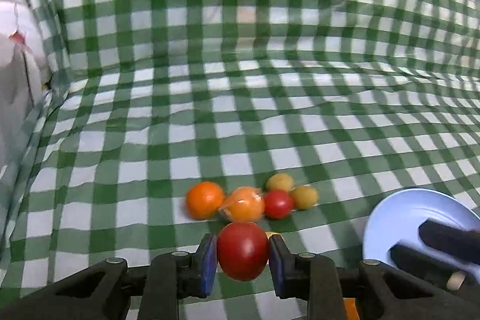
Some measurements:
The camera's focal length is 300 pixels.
Question: To be at the red tomato located at 242,242, must the green checked cloth located at 342,47 go farther from the camera or closer to it?
Answer: closer

Question: If the blue plate located at 396,220 stays put, does the green checked cloth located at 342,47 need a nudge closer to the camera or farther from the camera to meet it?
Answer: closer

Question: What depth direction, closer to the camera or farther from it, takes the small orange fruit located at 204,197 to the red tomato located at 242,242?
Answer: closer

Question: To reach the small orange fruit located at 204,197, does the blue plate located at 396,220 need to go left or right, judging by the image?
Answer: left

Question: camera fixed. does the green checked cloth located at 342,47 move left or right to get centred horizontally?
Answer: left

Question: Using the small orange fruit located at 204,197 as the anchor, which vertical direction in the image is the green checked cloth located at 342,47? Answer up or down.
Answer: up

Question: Tell me if the green checked cloth located at 342,47 is up or down from the red tomato located at 242,242 in this photo.
Answer: up

